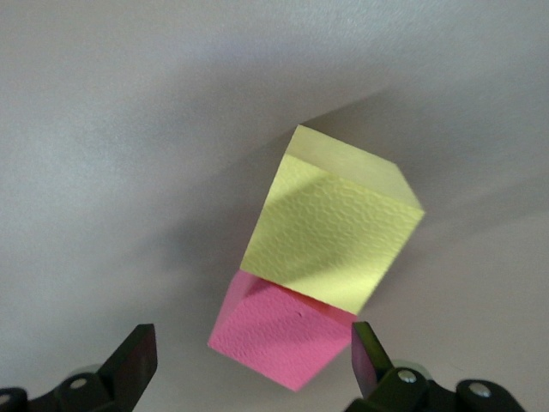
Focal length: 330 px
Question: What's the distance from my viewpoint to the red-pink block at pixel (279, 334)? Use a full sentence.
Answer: The z-distance from the camera to the red-pink block at pixel (279, 334) is 17 centimeters.

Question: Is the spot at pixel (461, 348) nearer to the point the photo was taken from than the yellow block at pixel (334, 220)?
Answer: no

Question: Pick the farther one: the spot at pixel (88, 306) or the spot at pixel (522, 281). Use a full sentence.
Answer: Of the spot at pixel (88, 306) and the spot at pixel (522, 281), the more remote from the camera is the spot at pixel (88, 306).

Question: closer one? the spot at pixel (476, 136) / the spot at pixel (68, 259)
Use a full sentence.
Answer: From the camera's viewpoint, the closer of the spot at pixel (476, 136) and the spot at pixel (68, 259) is the spot at pixel (476, 136).

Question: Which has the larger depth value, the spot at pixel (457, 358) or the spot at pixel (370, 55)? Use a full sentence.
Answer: Of the spot at pixel (457, 358) and the spot at pixel (370, 55), the one farther from the camera is the spot at pixel (457, 358).

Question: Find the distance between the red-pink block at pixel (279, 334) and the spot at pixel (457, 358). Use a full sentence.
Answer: Between the red-pink block at pixel (279, 334) and the spot at pixel (457, 358), the distance is 15 centimeters.

